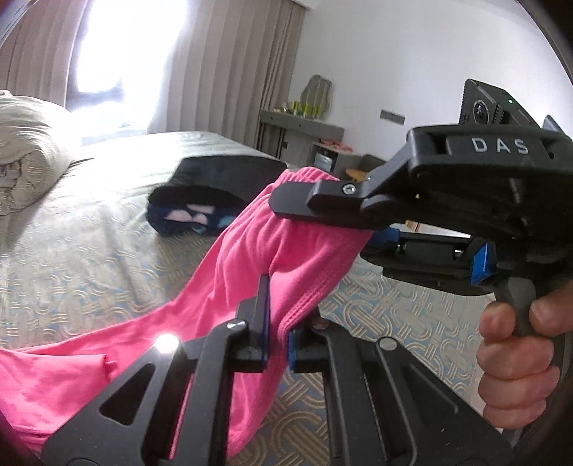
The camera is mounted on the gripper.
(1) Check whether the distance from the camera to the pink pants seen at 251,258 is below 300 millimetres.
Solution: yep
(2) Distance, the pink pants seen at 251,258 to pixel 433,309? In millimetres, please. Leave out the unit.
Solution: 380
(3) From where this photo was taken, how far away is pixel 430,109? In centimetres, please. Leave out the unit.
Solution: 133.9
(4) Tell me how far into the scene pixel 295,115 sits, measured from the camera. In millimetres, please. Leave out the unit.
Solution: 2141
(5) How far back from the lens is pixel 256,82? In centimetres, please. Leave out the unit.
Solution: 209.5
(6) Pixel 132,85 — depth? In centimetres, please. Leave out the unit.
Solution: 147.9
